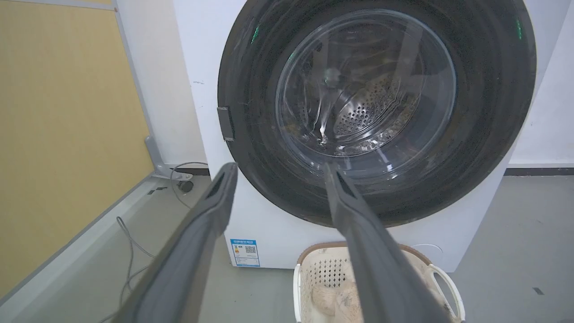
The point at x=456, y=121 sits 36.9 centimeters from the camera.
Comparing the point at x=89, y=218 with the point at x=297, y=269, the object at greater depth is the point at x=89, y=218.
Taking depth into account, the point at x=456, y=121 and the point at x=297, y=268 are 40.8 centimeters apart.
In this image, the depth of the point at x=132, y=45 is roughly 88.4 centimeters.
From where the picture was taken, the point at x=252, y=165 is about 43.1 centimeters away.
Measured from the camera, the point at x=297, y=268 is 46.1 centimeters away.
